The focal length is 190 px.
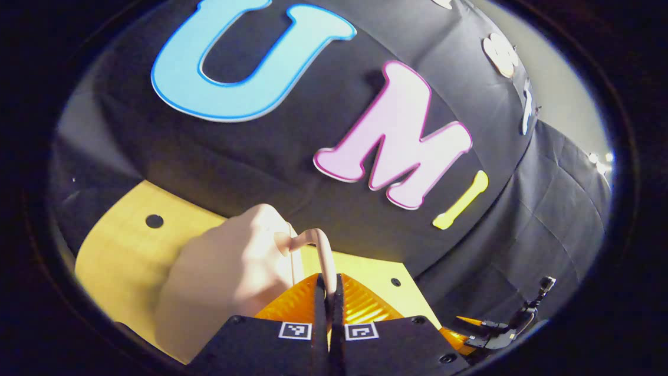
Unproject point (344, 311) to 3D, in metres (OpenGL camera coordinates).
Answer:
(0.005, -0.073, -0.080)

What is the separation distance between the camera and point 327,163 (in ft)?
1.301

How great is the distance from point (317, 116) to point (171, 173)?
0.361 meters

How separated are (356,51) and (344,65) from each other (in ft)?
0.147

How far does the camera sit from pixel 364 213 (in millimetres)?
518

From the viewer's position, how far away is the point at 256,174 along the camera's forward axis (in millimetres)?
380

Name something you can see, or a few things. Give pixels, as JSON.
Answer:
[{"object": "pink lid shell", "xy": [230, 272]}]

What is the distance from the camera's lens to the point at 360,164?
41.3 cm

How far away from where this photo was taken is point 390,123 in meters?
0.365

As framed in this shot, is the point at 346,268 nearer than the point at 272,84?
No

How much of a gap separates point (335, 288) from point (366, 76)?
38.1 centimetres

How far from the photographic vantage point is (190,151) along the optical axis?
309mm

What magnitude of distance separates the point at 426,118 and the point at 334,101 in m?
0.220

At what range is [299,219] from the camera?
1.565 feet

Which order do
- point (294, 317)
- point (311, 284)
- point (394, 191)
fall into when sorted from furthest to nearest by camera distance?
point (394, 191) > point (311, 284) > point (294, 317)

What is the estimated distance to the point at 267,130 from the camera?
33.1cm

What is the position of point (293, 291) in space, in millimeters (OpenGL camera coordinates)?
(-26, -74, -102)

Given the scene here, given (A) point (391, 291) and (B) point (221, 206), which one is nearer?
(B) point (221, 206)
